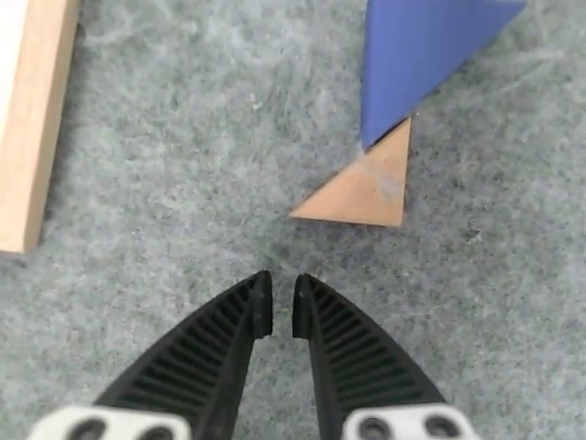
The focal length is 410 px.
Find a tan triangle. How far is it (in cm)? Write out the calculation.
Position in the image: (366, 188)
Edge pixels: (348, 164), (398, 227)
Size in the image = √((398 - 348)² + (227 - 164)²) = 80 px
Real size ≈ 2.5 cm
Distance = focal length × real size / size in the image = 410 × 2.5 / 80 = 12.8 cm
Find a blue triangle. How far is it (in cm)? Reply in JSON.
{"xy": [412, 55], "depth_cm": 12.7}
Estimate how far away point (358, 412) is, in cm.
7.6
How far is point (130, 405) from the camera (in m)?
0.077
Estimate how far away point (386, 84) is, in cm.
12.6
